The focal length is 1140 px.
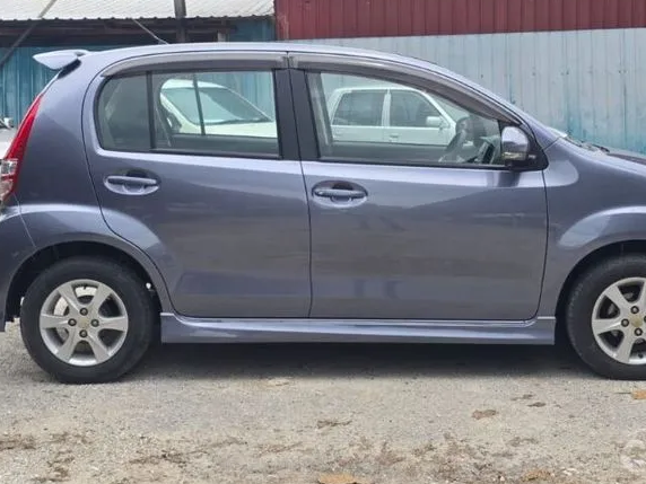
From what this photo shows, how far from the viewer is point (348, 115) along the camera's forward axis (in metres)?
5.85

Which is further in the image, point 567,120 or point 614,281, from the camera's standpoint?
point 567,120

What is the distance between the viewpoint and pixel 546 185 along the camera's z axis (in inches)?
217

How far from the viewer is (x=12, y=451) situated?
4.85 m

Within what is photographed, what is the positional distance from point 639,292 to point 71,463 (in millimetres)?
2791

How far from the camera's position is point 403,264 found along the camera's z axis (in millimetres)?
5559

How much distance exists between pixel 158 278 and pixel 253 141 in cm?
83

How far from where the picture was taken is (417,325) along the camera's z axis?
18.5ft

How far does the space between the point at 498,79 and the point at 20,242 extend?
10878 millimetres

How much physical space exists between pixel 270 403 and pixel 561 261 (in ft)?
5.15

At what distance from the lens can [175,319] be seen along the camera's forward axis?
5722 millimetres

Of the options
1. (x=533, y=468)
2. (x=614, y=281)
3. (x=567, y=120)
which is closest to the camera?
(x=533, y=468)

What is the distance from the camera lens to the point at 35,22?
1733cm

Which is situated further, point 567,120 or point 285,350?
point 567,120

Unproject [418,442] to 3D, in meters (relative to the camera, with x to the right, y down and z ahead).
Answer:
(0.40, 0.85, 4.82)

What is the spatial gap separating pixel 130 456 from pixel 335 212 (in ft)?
5.12

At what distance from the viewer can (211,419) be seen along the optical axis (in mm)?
5212

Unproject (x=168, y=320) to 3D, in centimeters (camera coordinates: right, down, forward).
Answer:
(-77, 39, 572)

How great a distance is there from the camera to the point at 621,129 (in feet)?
50.5

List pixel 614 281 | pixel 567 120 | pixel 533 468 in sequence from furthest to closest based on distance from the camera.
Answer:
pixel 567 120
pixel 614 281
pixel 533 468

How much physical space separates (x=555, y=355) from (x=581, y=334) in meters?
0.62

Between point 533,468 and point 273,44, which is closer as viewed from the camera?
point 533,468

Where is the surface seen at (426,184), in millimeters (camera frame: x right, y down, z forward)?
(507, -282, 5549)
